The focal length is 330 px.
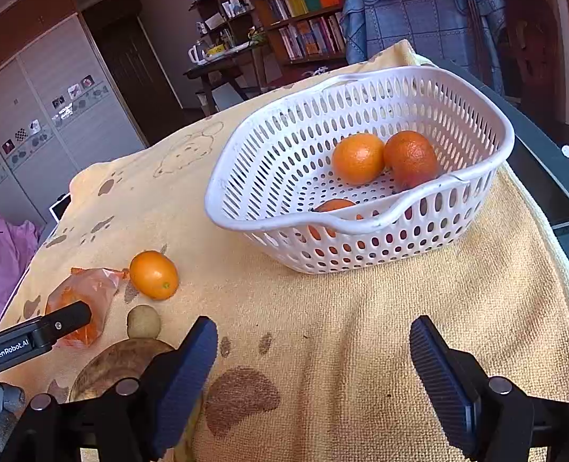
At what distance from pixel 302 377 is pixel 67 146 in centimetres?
385.5

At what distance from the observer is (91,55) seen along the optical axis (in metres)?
2.742

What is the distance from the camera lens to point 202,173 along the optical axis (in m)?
0.375

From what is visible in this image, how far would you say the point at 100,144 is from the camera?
10.388ft

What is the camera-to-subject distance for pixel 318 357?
0.156 metres

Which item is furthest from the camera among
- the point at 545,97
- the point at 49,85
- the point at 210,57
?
the point at 49,85

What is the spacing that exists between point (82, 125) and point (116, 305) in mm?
3655

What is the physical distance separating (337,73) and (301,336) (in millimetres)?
404

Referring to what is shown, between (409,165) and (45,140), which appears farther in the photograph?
(45,140)

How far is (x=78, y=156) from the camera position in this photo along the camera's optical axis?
306.6cm

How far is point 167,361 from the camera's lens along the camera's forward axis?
0.085m

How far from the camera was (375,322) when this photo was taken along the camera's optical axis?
0.522 feet

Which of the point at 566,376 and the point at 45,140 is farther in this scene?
the point at 45,140

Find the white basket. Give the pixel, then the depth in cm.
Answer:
(485,165), 10.9 cm

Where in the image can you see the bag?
[95,286]

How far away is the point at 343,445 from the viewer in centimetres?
11.9

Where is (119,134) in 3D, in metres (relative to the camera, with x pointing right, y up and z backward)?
(-1.882, 1.087, -3.248)

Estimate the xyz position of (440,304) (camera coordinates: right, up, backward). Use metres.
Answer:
(0.080, -0.037, -0.151)

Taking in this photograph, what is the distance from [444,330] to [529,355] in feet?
0.147
